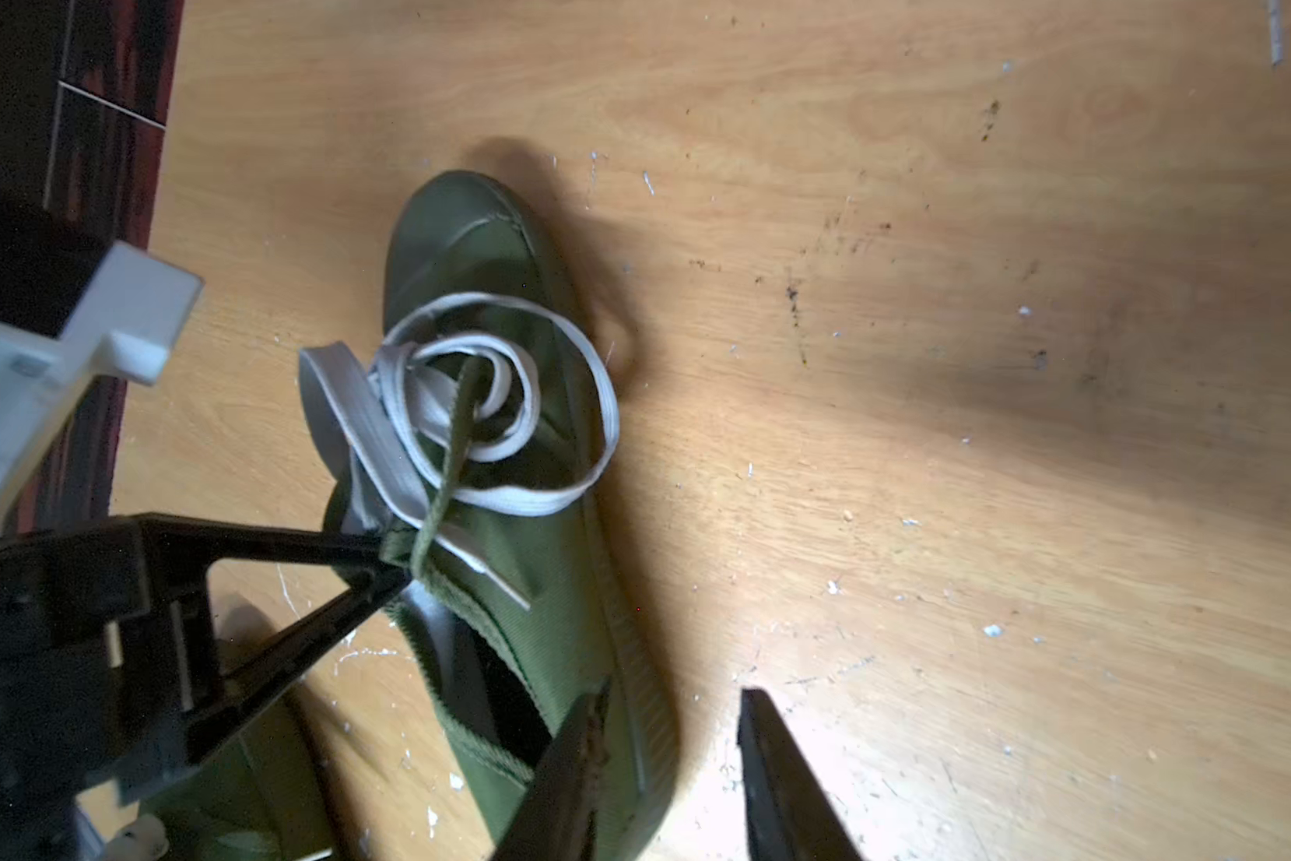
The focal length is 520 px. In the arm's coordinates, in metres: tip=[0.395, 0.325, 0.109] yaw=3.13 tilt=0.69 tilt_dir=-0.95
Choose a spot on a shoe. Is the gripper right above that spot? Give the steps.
Shoe: at (464, 437)
Where the gripper would land: (779, 601)
Error right in the picture ≈ -0.078 m
Error up in the picture ≈ 0.051 m
Picture right, in the arm's axes = (cos(yaw), sin(yaw)) = (cos(3.13), sin(3.13)) = (-1.000, 0.012)
Picture up, in the arm's axes = (-sin(yaw), cos(yaw)) = (-0.012, -1.000)
Move = error right × picture right + error up × picture up = -0.078 × (-1.000, 0.012) + 0.051 × (-0.012, -1.000) = (0.077, -0.052) m
Goal = tip + move = (0.395, 0.325) + (0.077, -0.052) = (0.472, 0.273) m
Distance to move = √(0.077² + (-0.052)²) = 0.093 m
Lined up (within 0.02 m)? 0.093 ≥ 0.02, so no
